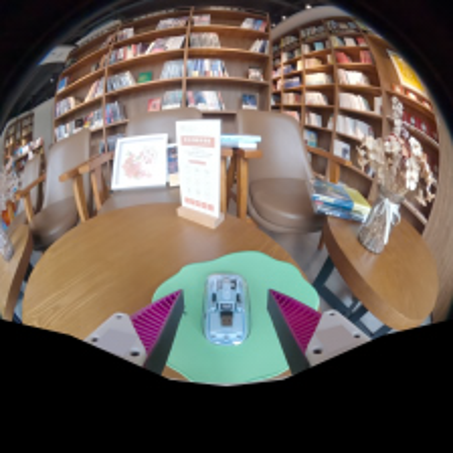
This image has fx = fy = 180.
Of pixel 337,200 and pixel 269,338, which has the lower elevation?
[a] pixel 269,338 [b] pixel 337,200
[a] pixel 269,338

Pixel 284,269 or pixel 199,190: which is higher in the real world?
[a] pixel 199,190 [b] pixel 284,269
[a] pixel 199,190

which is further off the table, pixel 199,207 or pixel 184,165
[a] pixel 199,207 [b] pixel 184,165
[b] pixel 184,165

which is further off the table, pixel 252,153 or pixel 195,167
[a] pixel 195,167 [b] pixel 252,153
[a] pixel 195,167

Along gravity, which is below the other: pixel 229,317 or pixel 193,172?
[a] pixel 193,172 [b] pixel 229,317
[b] pixel 229,317

